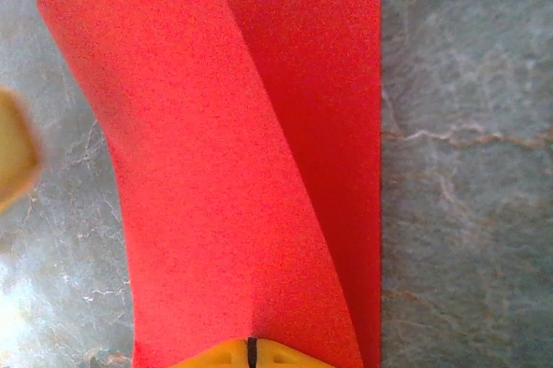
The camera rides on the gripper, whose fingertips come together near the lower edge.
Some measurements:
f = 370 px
Looking through the gripper camera, what's the vertical distance between the gripper's aim line and the red sheet @ (236, 109)? Round it.
Answer: Up 0.06 metres.
